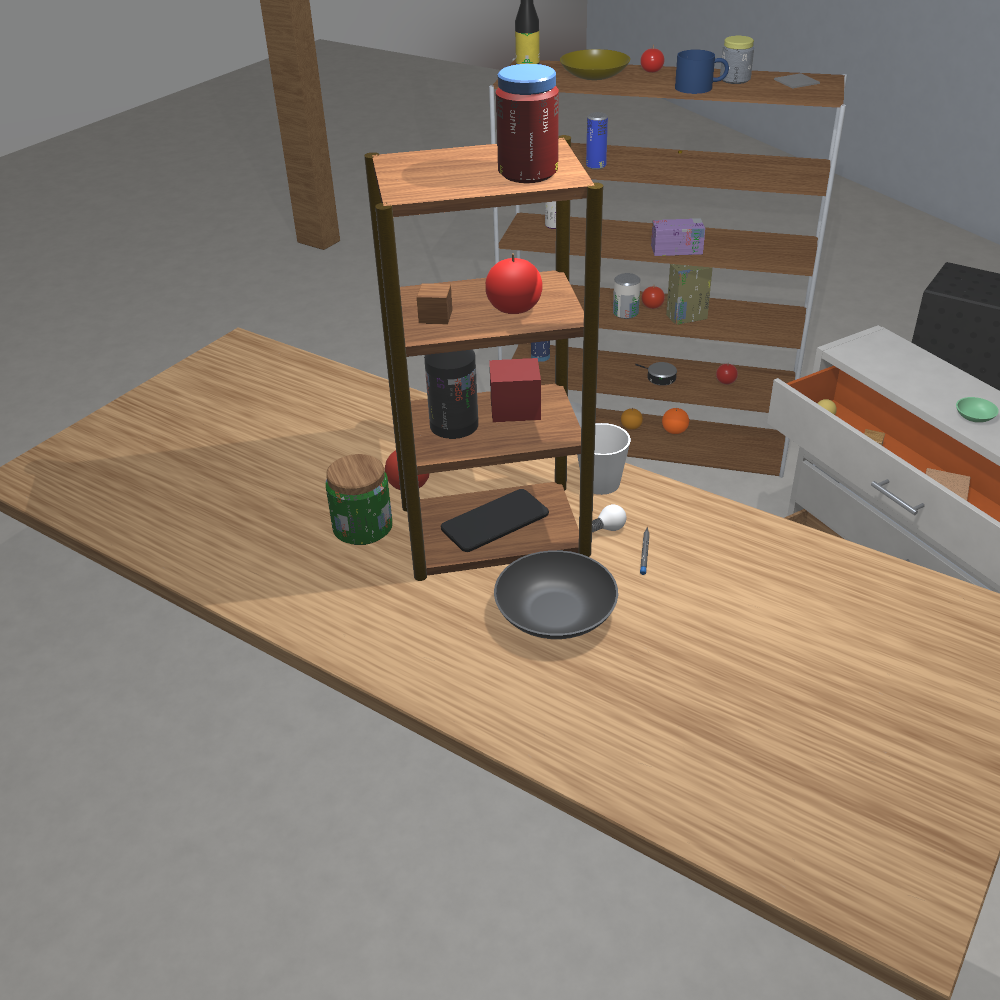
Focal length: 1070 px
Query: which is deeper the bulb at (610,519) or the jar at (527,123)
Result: bulb
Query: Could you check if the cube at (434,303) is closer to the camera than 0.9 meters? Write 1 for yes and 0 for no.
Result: 0
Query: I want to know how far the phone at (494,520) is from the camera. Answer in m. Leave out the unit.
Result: 1.54
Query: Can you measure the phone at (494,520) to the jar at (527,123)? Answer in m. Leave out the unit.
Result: 0.59
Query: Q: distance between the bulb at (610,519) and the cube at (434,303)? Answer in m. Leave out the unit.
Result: 0.43
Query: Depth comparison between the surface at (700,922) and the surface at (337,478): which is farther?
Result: surface at (700,922)
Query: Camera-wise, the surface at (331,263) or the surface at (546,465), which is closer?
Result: surface at (546,465)
